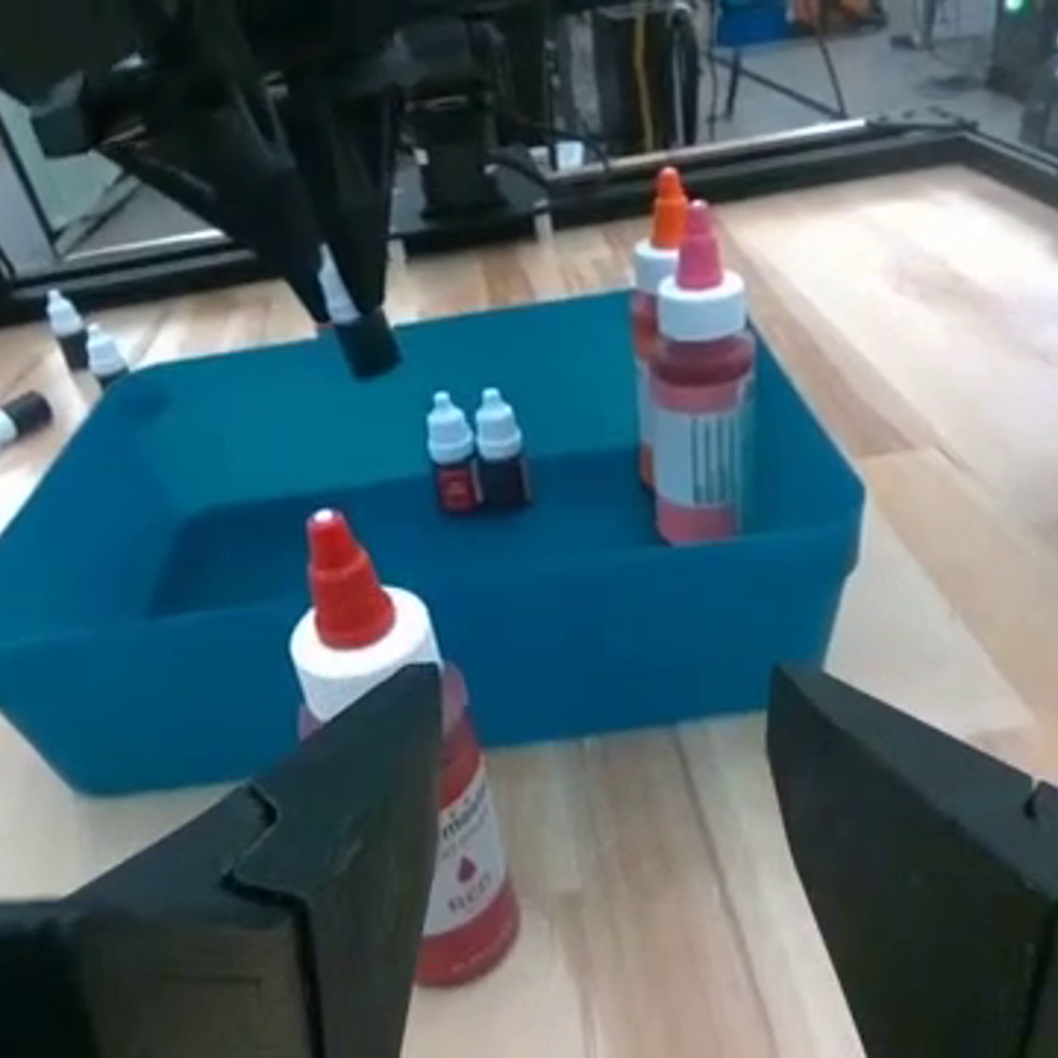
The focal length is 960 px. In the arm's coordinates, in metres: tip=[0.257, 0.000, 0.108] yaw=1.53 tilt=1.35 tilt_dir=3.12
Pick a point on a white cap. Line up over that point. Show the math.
White cap: at (501, 439)
Going straight down, the gripper lands: below the picture
Gap right in the picture ≈ -0.023 m
Gap up in the picture ≈ 0.247 m
Picture right, in the arm's axes = (cos(yaw), sin(yaw)) = (cos(1.53), sin(1.53)) = (0.041, 0.999)
Picture up, in the arm's axes = (-sin(yaw), cos(yaw)) = (-0.999, 0.041)
Move = gap right × picture right + gap up × picture up = -0.023 × (0.041, 0.999) + 0.247 × (-0.999, 0.041) = (-0.248, -0.013) m
Target = tip + move = (0.257, 0.000) + (-0.248, -0.013) = (0.009, -0.013) m
Distance to move = √((-0.248)² + (-0.013)²) = 0.248 m
Lined up to begin with (within 0.02 m)? 0.248 ≥ 0.02, so no
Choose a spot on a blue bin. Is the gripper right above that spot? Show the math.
Blue bin: at (574, 598)
Going straight down, the gripper lands: below the picture
Gap right in the picture ≈ -0.001 m
Gap up in the picture ≈ 0.113 m
Picture right, in the arm's axes = (cos(yaw), sin(yaw)) = (cos(1.53), sin(1.53)) = (0.041, 0.999)
Picture up, in the arm's axes = (-sin(yaw), cos(yaw)) = (-0.999, 0.041)
Move = gap right × picture right + gap up × picture up = -0.001 × (0.041, 0.999) + 0.113 × (-0.999, 0.041) = (-0.113, 0.004) m
Target = tip + move = (0.257, 0.000) + (-0.113, 0.004) = (0.144, 0.004) m
Distance to move = √((-0.113)² + 0.004²) = 0.113 m
Lined up (within 0.02 m)? 0.113 ≥ 0.02, so no
